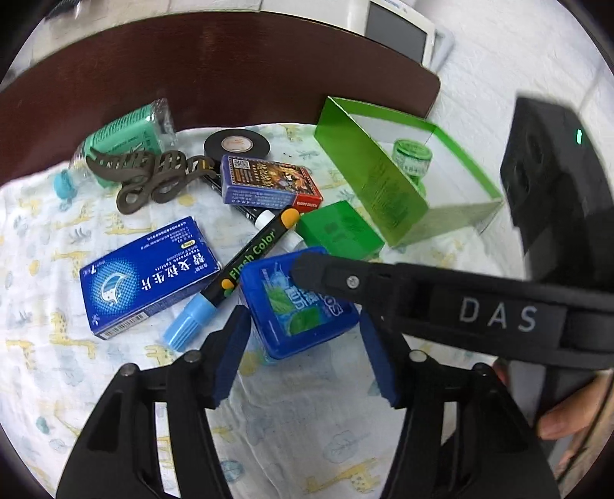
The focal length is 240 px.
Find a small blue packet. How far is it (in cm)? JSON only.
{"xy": [292, 319], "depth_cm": 10.7}
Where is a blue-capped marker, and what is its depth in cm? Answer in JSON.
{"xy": [203, 305], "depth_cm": 13.1}
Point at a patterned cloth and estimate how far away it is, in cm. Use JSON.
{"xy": [307, 423], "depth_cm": 12.4}
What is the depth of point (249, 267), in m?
0.116
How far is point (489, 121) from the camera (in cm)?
28.3
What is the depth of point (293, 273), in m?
0.118
